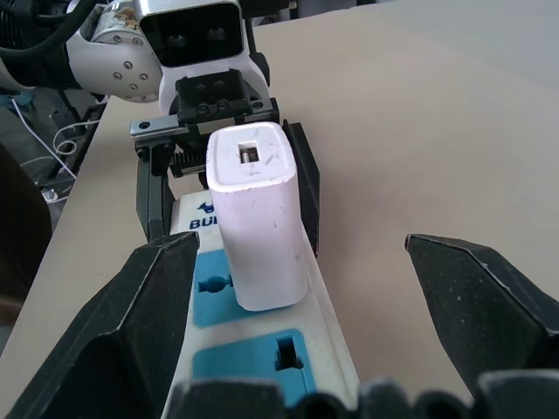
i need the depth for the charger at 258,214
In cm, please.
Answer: Roughly 9.2 cm from the viewpoint.
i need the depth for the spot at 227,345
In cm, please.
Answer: Roughly 10.1 cm from the viewpoint.
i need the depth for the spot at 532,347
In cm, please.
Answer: Roughly 6.0 cm from the viewpoint.
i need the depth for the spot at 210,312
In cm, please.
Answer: Roughly 11.0 cm from the viewpoint.
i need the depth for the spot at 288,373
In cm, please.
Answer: Roughly 9.4 cm from the viewpoint.
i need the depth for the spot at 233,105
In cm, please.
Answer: Roughly 15.6 cm from the viewpoint.
